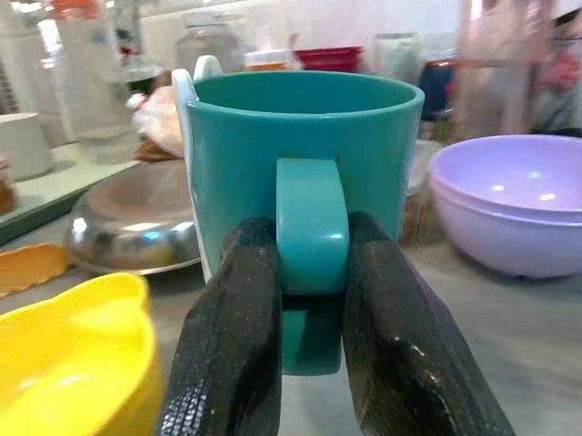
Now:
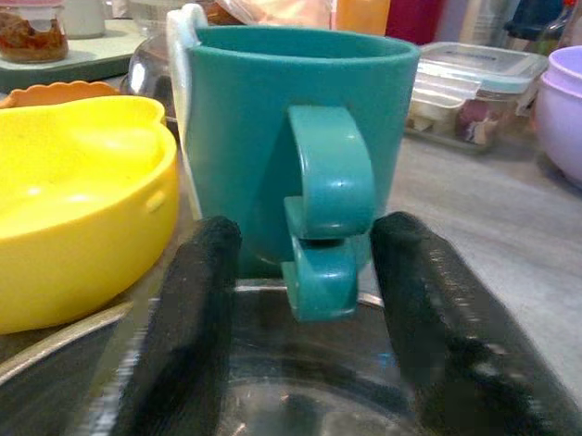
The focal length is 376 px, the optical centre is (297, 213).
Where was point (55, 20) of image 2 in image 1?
[1, 180]
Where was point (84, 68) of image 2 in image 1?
[34, 214]
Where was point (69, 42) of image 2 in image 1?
[20, 185]
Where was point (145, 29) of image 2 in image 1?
[93, 158]
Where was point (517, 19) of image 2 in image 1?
hidden
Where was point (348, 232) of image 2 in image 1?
on the gripper
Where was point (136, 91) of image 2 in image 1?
[80, 245]
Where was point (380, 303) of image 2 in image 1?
on the gripper
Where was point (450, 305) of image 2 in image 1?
on the gripper
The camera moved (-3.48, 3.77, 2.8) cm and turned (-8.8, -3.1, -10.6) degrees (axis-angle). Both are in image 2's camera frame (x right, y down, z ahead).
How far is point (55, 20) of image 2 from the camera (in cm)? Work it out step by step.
Match in image 1: (1, 180)
Lens distortion: small
Corrected for the turn = (1, 180) rotated by (8.8, 3.1, 10.6) degrees = (39, 71)
Disparity in y = 71 - 20 = 51 px
Pixels from centre = 71 - 213 = -142 px
Depth = (focal length × move down - pixels from centre × move ahead) / disparity = (376 × 3.77 - (-142) × 2.8) / 51 = (1417.52 - (-397.6)) / 51 = 1815.12 / 51 = 35.6 cm
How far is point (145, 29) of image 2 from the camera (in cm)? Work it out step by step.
Match in image 1: (93, 158)
Lens distortion: small
Corrected for the turn = (93, 158) rotated by (8.8, 3.1, 10.6) degrees = (130, 64)
Disparity in y = 64 - 29 = 35 px
Pixels from centre = 64 - 213 = -149 px
Depth = (focal length × move down - pixels from centre × move ahead) / disparity = (376 × 3.77 - (-149) × 2.8) / 35 = (1417.52 - (-417.2)) / 35 = 1834.72 / 35 = 52.4 cm
